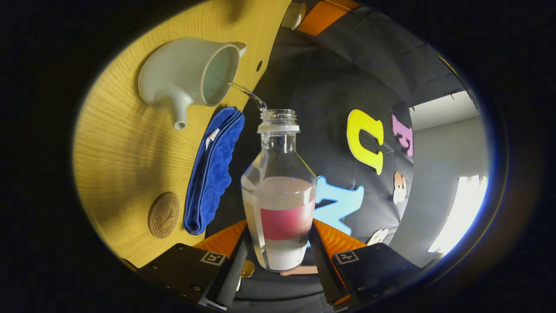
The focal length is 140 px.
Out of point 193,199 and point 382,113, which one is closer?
point 193,199

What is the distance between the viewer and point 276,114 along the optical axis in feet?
0.32

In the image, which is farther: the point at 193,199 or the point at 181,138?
the point at 193,199

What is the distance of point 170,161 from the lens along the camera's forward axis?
156 mm

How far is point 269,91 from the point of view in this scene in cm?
56.3

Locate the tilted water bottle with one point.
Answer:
(279, 196)

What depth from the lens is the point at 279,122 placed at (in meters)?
0.10

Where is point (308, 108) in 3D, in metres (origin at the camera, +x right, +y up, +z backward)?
(0.137, 0.260, -0.575)

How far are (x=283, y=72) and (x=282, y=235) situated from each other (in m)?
0.77

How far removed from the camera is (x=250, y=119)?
52.6cm

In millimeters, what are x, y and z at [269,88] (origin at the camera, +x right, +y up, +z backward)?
(-38, 373, -567)

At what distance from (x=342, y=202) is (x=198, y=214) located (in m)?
0.56

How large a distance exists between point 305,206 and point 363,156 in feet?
2.15

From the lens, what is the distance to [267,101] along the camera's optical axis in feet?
1.81

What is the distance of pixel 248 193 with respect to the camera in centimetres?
9.2

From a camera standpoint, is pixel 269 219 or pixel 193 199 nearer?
pixel 269 219

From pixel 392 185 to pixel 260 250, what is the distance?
0.95 m

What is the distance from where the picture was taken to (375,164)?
0.62m
